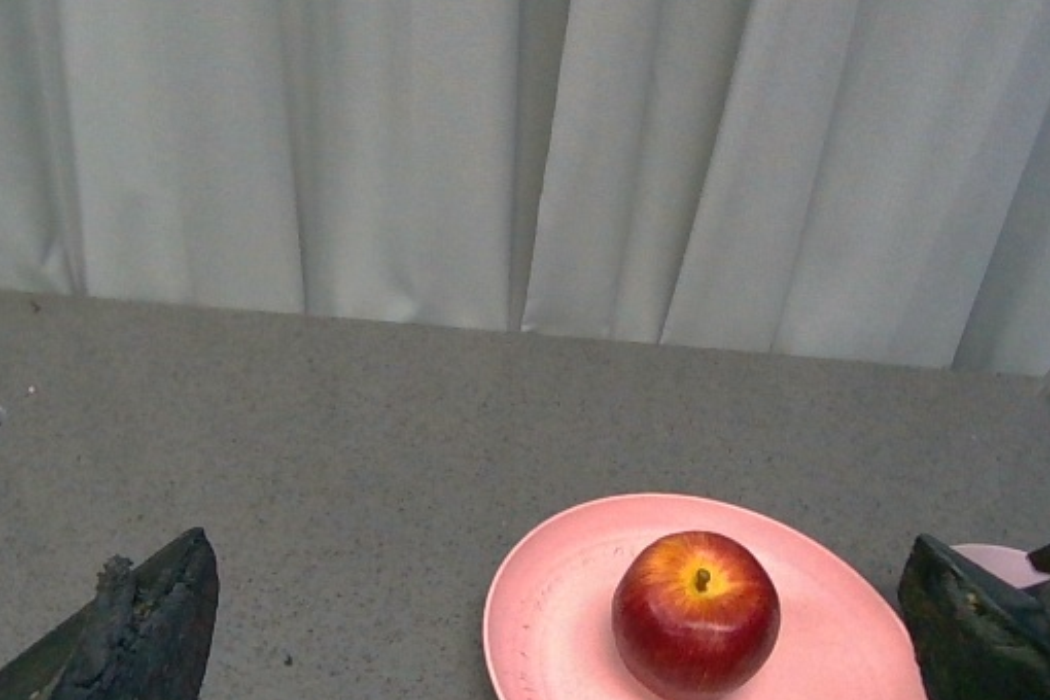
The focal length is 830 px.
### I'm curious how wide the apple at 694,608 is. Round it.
about 8 cm

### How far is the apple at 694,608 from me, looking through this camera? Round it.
about 38 cm

